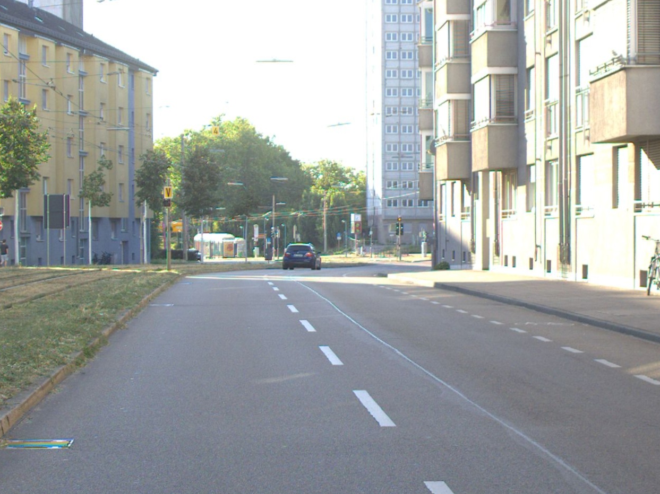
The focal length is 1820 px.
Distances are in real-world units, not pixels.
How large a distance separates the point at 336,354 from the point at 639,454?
30.1 feet

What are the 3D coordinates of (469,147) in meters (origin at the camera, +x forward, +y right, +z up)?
(63.10, 4.80, 3.42)

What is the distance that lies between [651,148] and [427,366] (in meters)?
19.2

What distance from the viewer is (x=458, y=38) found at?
64.6 meters

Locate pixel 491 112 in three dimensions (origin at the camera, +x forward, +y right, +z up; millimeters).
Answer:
(55732, 4945, 4078)

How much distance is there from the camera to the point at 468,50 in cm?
6315

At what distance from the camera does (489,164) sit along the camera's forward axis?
183 ft

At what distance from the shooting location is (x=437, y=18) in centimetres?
7837

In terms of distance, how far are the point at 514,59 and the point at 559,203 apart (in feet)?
20.5

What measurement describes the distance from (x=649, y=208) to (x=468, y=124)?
86.4 feet

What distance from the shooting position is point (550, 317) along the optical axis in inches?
1149

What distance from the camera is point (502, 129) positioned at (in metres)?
52.7

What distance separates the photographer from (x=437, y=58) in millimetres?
78294

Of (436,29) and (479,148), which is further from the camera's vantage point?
(436,29)

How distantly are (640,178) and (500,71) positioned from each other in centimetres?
1464

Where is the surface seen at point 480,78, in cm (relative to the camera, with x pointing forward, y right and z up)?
(6310, 521, 579)

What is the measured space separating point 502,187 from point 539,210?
903 cm

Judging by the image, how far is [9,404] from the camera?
1410 centimetres

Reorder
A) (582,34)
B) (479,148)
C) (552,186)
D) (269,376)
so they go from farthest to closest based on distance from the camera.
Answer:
1. (479,148)
2. (552,186)
3. (582,34)
4. (269,376)

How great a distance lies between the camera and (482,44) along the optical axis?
2485 inches

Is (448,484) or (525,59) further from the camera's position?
(525,59)

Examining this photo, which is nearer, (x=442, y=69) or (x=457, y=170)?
(x=457, y=170)

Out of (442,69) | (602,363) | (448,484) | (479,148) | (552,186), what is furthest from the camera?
(442,69)
